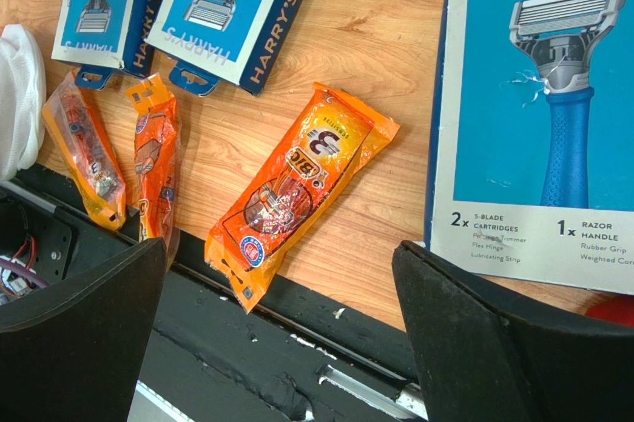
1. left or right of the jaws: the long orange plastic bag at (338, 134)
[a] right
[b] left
a
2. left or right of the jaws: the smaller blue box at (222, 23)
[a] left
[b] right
a
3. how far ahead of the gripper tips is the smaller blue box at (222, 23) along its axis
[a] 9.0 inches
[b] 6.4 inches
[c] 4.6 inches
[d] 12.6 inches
a
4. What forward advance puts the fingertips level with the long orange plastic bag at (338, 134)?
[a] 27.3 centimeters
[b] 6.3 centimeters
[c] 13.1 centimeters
c
